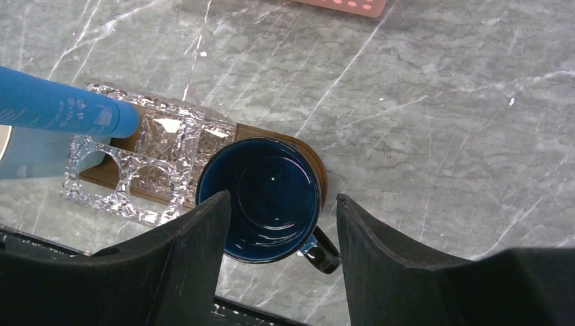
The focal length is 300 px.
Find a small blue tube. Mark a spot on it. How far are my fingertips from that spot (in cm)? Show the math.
Where the fingertips would meet: at (281, 198), depth ≈ 14.9 cm
Small blue tube: at (45, 104), depth ≈ 15.6 cm
Ahead = object depth - fingertip depth = 15.6 - 14.9 = 0.7 cm
Right of the fingertips ≈ -12.7 cm
Down from the fingertips ≈ -4.9 cm
Total distance = √(ahead² + right² + down²) = √(0.7² + (-12.7)² + (-4.9)²) = 13.6 cm
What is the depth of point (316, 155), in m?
0.298
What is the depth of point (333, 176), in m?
0.313
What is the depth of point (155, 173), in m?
0.221
